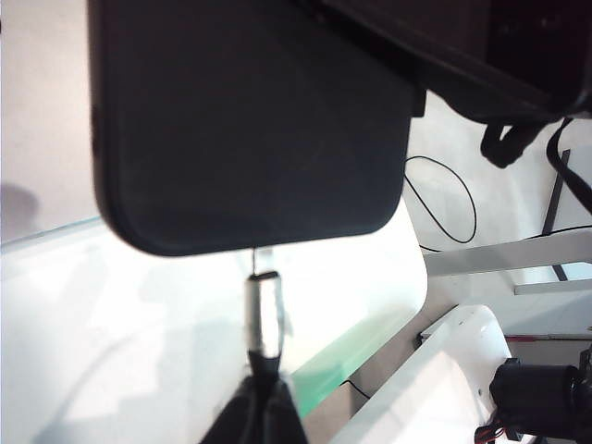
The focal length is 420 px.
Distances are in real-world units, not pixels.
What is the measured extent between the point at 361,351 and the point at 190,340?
17.3 cm

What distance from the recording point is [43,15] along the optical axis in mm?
234

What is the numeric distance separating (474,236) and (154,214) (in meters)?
2.060

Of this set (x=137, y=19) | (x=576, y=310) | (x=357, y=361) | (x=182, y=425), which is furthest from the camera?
(x=576, y=310)

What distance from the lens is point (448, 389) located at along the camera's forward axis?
0.342 meters

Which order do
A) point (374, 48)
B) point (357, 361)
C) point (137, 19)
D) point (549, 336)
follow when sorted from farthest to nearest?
point (549, 336)
point (357, 361)
point (374, 48)
point (137, 19)

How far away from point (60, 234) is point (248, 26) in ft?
0.659

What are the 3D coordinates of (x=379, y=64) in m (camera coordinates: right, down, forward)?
(0.019, -0.040, 0.107)

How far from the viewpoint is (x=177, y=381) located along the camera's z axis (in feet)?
0.871

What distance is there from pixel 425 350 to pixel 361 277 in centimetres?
8.8

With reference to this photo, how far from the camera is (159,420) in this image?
254 mm

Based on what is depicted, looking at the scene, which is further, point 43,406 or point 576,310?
point 576,310

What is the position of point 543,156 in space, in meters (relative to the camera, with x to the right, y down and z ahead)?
(1.629, -0.452, 2.873)

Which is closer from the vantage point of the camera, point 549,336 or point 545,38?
point 545,38

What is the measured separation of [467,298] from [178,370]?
168.5 cm

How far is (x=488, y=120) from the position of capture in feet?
0.439

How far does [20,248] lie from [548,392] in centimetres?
39.0

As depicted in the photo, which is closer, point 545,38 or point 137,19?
point 137,19

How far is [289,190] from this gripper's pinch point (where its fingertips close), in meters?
0.046

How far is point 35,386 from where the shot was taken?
0.705ft

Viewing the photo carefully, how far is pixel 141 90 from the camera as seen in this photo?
0.073 meters

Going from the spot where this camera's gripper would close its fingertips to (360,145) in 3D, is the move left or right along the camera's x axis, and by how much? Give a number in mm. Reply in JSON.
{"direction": "right", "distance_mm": 24}

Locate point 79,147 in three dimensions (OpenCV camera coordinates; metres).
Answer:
(-0.125, -0.042, 0.235)

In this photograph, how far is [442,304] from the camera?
162.0 cm

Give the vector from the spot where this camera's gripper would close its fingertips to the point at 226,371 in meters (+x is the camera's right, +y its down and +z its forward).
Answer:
(-0.044, 0.064, 0.195)

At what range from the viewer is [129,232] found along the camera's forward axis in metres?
0.078

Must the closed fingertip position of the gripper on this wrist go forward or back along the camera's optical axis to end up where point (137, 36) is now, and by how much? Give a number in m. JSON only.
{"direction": "back", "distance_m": 0.024}
